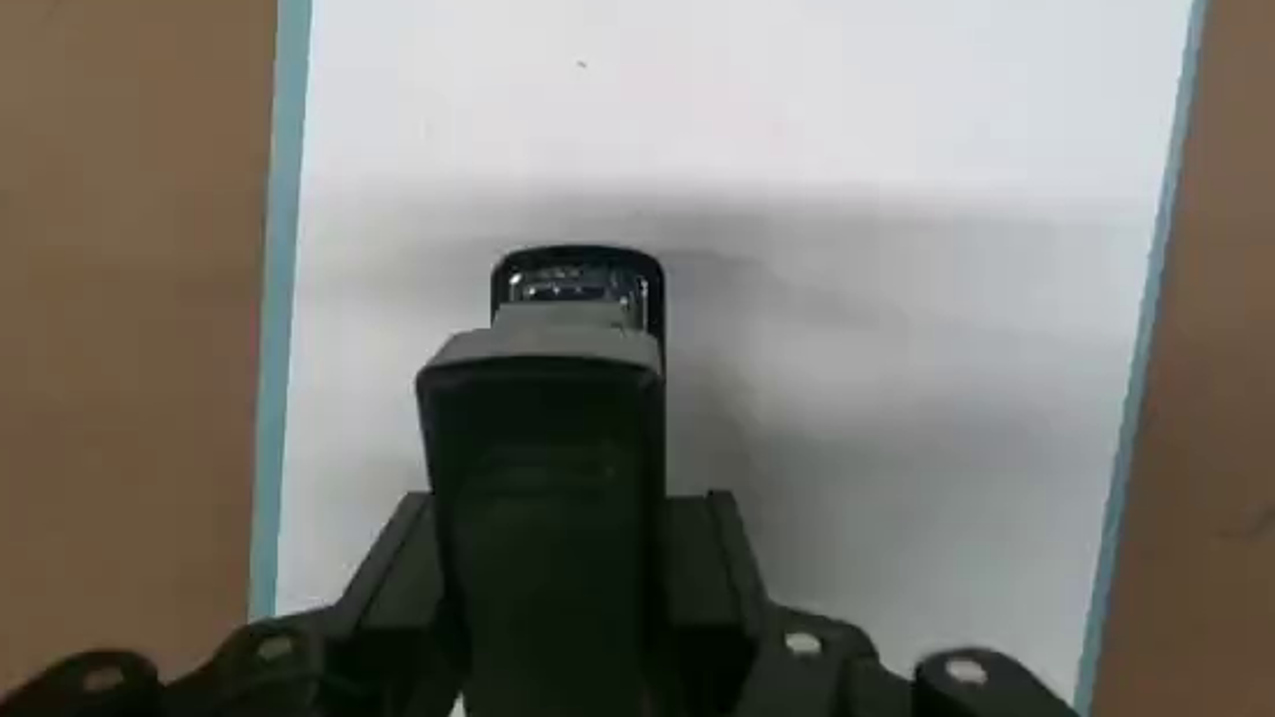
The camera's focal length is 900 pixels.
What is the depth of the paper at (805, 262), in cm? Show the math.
Physical size ≈ 21.0 cm
Endpoints: (298, 222), (1143, 290)
Size in pixels = sqrt((1143 - 298)^2 + (290 - 222)^2) = 848 px
Distance = focal length * physical size / size in pixels = 900 * 21.0 / 848 = 22.3 cm
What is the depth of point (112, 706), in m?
0.09
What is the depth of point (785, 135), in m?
0.22
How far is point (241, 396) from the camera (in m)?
0.24
